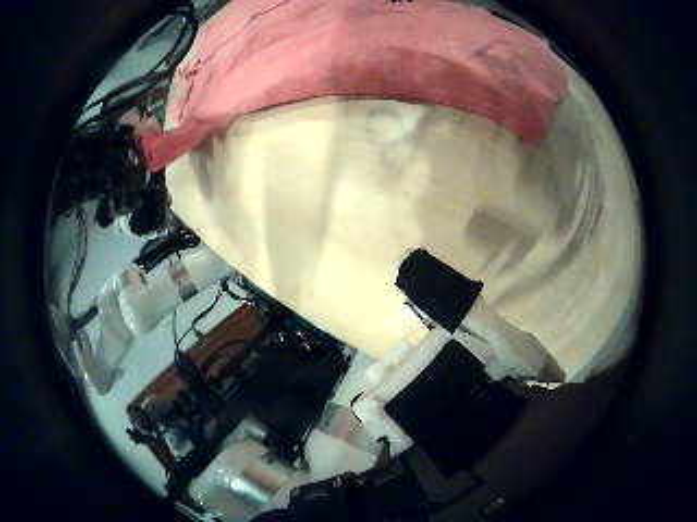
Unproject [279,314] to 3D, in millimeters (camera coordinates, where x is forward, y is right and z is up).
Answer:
(363, -149, -137)

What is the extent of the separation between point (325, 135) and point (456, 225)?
0.119 metres

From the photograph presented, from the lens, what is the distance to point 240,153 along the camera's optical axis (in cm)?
15.9

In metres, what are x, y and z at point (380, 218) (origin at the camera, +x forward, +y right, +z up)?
(0.124, 0.029, 0.030)

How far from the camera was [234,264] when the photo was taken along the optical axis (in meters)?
0.294

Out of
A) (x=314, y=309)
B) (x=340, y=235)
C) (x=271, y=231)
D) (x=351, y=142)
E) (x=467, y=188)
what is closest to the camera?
(x=467, y=188)

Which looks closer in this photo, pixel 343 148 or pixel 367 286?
pixel 343 148

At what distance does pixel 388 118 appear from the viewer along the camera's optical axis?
8.7 centimetres

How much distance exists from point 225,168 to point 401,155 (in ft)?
0.757

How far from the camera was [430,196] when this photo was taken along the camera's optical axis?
0.329 ft

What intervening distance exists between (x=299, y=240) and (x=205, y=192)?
24.1 cm

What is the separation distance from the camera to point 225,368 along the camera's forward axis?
0.225 meters

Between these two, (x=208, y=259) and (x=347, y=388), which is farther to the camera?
(x=208, y=259)

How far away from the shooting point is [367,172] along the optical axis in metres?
0.113

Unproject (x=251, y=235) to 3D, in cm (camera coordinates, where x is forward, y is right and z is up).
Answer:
(21.7, -13.1, 3.0)

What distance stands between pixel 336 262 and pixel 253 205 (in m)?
0.128

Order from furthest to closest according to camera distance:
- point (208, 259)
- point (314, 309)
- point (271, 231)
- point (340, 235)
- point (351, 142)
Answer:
1. point (208, 259)
2. point (314, 309)
3. point (271, 231)
4. point (340, 235)
5. point (351, 142)

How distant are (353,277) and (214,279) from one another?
0.384 metres

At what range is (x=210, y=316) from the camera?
131.7 cm

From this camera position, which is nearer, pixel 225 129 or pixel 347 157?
pixel 347 157

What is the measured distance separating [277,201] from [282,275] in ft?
0.342

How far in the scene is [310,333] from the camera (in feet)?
1.222

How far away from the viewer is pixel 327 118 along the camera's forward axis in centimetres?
10.4
